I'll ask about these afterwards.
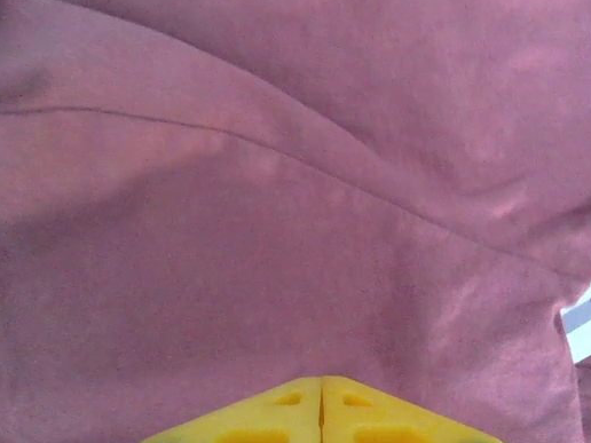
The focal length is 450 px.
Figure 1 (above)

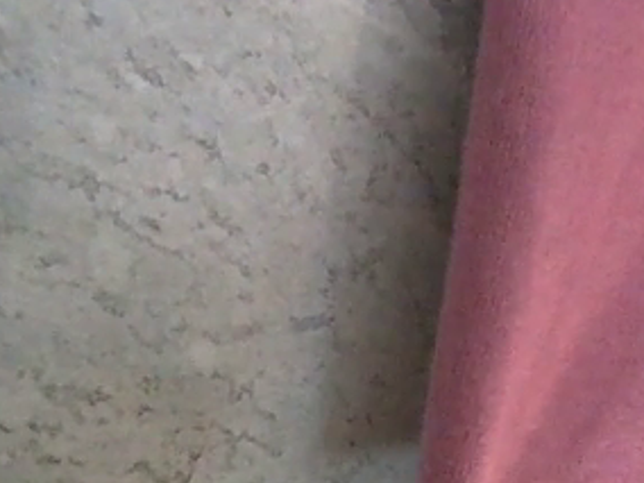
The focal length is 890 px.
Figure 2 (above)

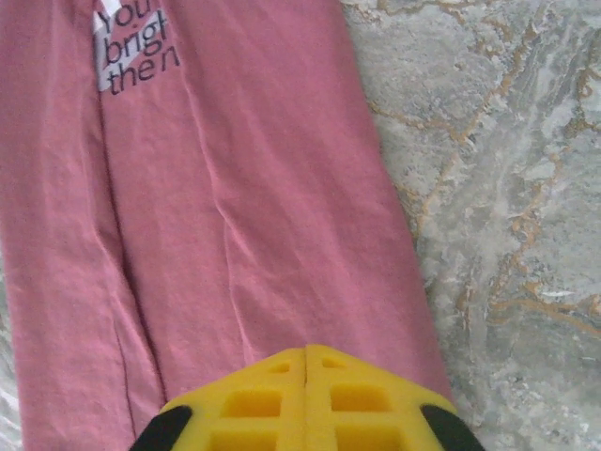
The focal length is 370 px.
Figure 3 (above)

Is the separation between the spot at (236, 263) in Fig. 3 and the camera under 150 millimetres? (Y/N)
N
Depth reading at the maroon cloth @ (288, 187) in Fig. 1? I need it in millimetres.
143 millimetres
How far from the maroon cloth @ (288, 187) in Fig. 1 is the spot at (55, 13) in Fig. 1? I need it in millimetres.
89 millimetres
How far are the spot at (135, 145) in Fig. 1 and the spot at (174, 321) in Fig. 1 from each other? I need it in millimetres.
56 millimetres
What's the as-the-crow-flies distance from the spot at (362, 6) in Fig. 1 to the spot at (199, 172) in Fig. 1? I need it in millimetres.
74 millimetres
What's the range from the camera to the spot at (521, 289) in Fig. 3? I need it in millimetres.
149 millimetres
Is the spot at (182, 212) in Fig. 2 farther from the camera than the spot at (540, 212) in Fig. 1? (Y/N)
N
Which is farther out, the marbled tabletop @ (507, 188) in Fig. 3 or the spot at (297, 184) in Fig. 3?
The spot at (297, 184) in Fig. 3
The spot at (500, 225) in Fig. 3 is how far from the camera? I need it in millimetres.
152 millimetres
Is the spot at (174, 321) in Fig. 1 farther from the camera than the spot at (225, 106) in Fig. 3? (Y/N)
N
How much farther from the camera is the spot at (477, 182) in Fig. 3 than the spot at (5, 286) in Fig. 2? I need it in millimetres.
75 millimetres
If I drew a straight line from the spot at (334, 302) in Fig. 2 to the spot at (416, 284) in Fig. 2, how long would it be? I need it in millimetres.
10 millimetres
